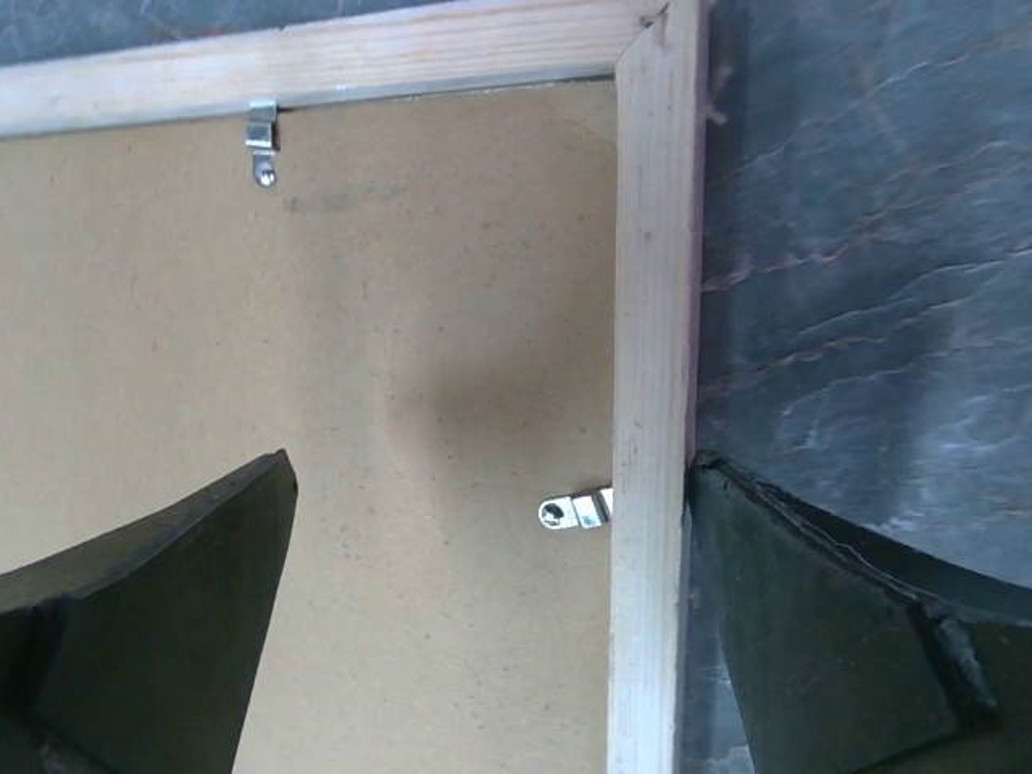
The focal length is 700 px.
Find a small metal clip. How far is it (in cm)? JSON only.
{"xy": [260, 133], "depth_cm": 17.7}
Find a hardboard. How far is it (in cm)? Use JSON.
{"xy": [113, 321], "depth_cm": 20.7}
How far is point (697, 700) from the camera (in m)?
0.175
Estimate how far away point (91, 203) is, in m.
0.201
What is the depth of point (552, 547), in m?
0.175
